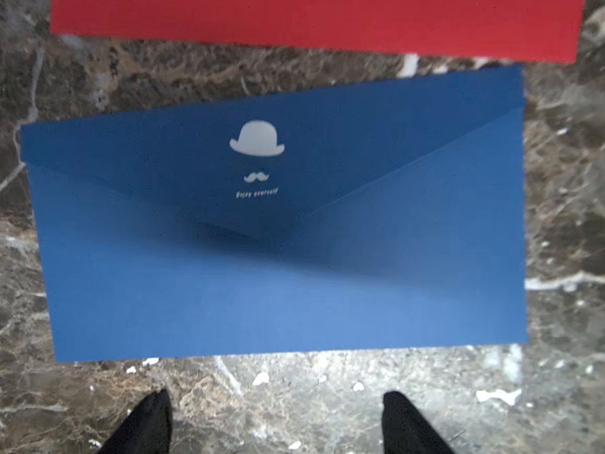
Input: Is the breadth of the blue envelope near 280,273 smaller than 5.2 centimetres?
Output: no
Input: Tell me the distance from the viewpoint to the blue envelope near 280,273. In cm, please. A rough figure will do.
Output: Somewhere near 16 centimetres.
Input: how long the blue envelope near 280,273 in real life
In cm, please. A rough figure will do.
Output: That's around 22 centimetres.
